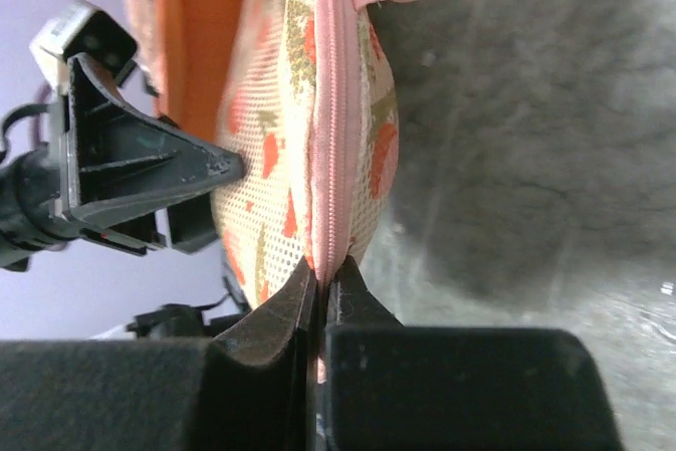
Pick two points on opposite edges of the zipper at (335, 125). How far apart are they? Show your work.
Real span: about 1.2 cm
Edges: (313, 125), (359, 127)
Apparent span = sqrt((359 - 313)^2 + (127 - 125)^2) = 46 px
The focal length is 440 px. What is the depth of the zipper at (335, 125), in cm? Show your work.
Distance = focal length * real span / apparent span = 440 * 1.2 / 46 = 11.5 cm
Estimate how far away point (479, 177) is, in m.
0.19
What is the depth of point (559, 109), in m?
0.15
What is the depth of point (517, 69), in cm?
16.5
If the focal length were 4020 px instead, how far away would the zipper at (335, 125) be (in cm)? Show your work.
Distance = focal length * real span / apparent span = 4020 * 1.2 / 46 = 104.9 cm
